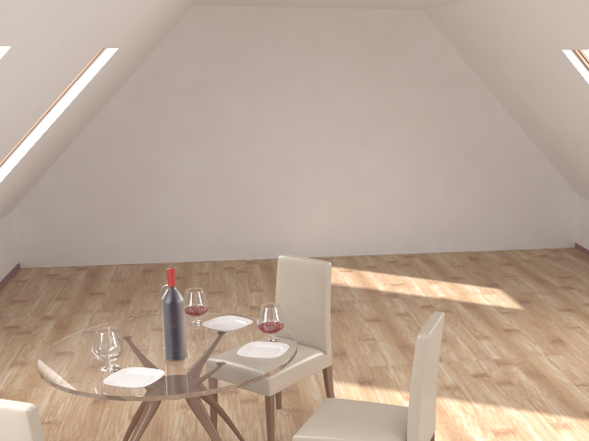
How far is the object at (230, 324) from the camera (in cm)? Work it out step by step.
Edge pixels: (205, 326), (251, 319)
True span ≈ 24.4 cm
Span in pixels = sqrt((251 - 205)^2 + (326 - 319)^2) = 47 px
Focal length ≈ 870 px
Distance = focal length * true span / span in pixels = 870 * 24.4 / 47 = 451.7 cm
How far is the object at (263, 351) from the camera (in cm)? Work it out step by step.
Edge pixels: (238, 348), (288, 351)
True span ≈ 23.5 cm
Span in pixels = sqrt((288 - 238)^2 + (351 - 348)^2) = 50 px
Distance = focal length * true span / span in pixels = 870 * 23.5 / 50 = 408.9 cm
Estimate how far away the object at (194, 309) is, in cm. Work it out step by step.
Edge pixels: (196, 288), (196, 326)
True span ≈ 20.0 cm
Span in pixels = 326 - 288 = 38 px
Distance = focal length * true span / span in pixels = 870 * 20.0 / 38 = 457.9 cm
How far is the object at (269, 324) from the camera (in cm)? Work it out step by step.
Edge pixels: (270, 302), (270, 341)
True span ≈ 19.3 cm
Span in pixels = 341 - 302 = 39 px
Distance = focal length * true span / span in pixels = 870 * 19.3 / 39 = 430.5 cm
